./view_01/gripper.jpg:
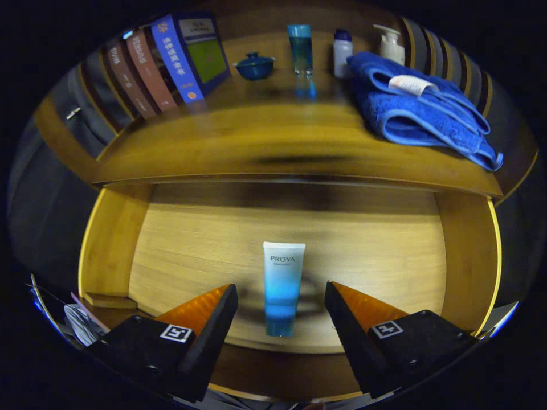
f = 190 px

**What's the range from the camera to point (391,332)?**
approximately 2.1 inches

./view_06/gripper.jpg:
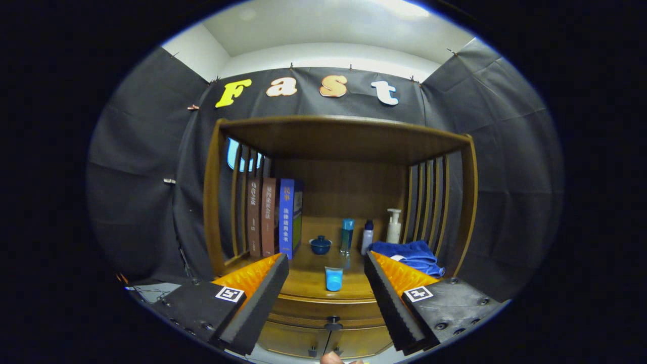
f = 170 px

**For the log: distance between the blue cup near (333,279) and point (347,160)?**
approximately 18.0 inches

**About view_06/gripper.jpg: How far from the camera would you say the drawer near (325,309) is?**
approximately 9.1 inches

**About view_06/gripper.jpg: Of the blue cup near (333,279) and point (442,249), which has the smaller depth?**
the blue cup near (333,279)

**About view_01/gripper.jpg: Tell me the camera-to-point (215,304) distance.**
approximately 4.2 inches

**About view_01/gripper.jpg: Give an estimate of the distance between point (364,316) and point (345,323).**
approximately 0.5 inches

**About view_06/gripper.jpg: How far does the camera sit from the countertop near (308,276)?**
approximately 13.9 inches

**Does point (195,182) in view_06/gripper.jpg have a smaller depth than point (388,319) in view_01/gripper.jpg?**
no

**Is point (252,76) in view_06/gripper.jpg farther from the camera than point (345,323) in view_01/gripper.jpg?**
yes

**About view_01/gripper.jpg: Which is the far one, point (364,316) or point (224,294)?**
point (224,294)

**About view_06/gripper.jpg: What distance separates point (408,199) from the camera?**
approximately 23.1 inches

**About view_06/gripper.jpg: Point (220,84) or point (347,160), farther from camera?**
point (220,84)

